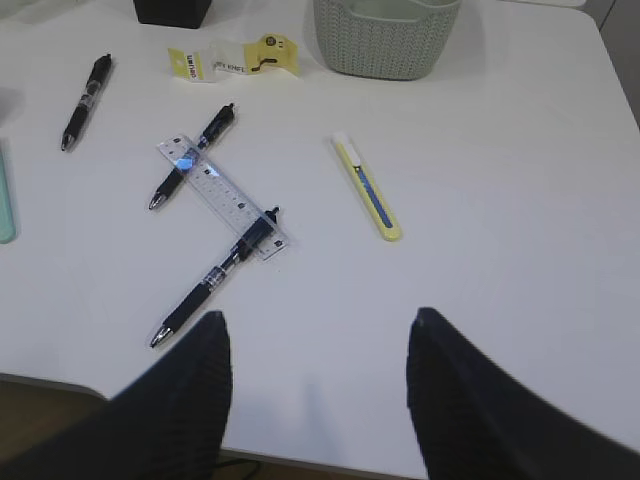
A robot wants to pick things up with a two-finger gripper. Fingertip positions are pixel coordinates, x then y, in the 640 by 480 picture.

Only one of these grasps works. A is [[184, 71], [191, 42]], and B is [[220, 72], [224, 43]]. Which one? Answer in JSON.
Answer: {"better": "B", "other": "finger_hits_object"}

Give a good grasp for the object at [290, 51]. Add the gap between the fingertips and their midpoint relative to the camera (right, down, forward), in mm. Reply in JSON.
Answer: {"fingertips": [[203, 45], [269, 74]], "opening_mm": 89, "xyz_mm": [-93, -175, 533]}

